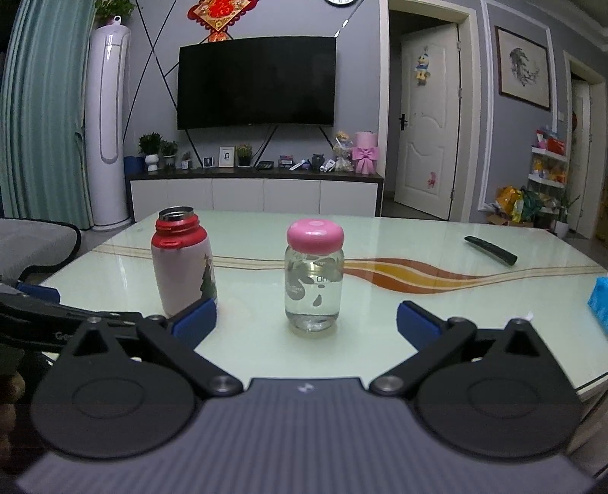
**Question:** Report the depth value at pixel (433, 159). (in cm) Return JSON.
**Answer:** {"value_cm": 235.4}

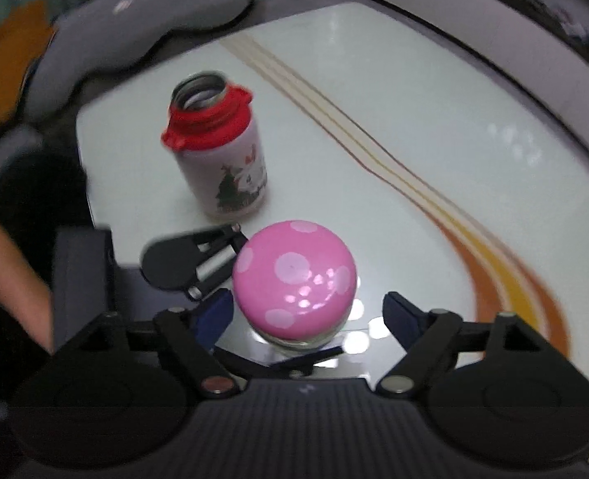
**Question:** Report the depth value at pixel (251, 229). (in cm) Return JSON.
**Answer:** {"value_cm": 31.7}

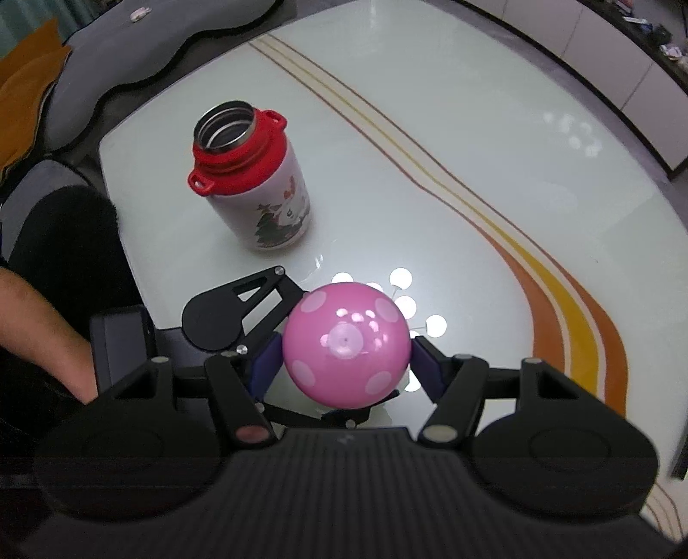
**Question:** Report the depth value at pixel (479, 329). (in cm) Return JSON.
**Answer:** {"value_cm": 27.2}

